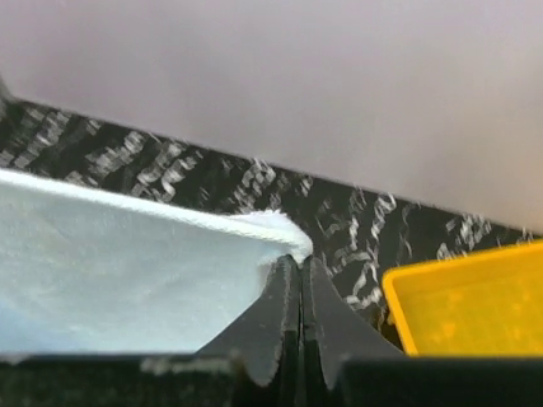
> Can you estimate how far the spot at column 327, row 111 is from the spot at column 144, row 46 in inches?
Roughly 11.4 inches
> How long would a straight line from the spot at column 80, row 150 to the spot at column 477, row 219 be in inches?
Roughly 26.7 inches
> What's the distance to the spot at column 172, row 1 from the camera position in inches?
Roughly 26.4 inches
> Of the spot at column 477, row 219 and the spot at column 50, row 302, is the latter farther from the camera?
No
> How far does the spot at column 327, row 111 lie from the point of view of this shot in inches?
Roughly 28.3 inches
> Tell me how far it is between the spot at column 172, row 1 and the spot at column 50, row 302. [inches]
Roughly 22.4 inches
